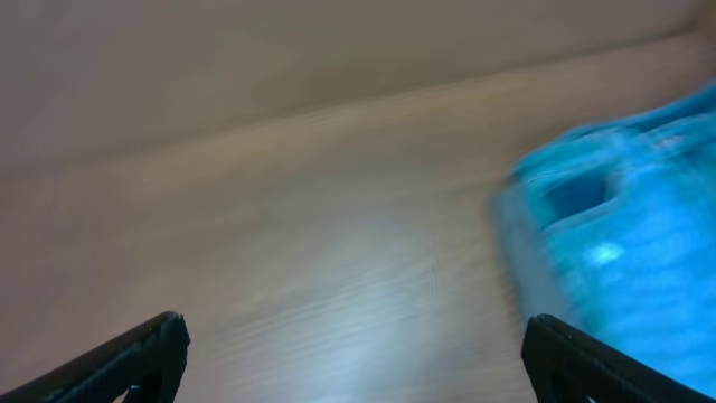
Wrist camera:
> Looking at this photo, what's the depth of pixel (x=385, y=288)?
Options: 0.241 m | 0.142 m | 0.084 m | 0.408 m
0.408 m
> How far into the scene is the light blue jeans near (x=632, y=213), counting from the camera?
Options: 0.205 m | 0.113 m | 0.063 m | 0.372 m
0.372 m
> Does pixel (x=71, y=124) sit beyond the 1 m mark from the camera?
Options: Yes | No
No
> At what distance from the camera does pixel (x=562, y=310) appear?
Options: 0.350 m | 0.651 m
0.350 m
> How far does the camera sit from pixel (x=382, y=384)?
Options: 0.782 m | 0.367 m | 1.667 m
0.367 m
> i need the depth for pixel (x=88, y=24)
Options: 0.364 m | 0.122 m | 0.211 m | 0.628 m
0.364 m
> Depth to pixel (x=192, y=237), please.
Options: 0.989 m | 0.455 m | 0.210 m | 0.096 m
0.455 m
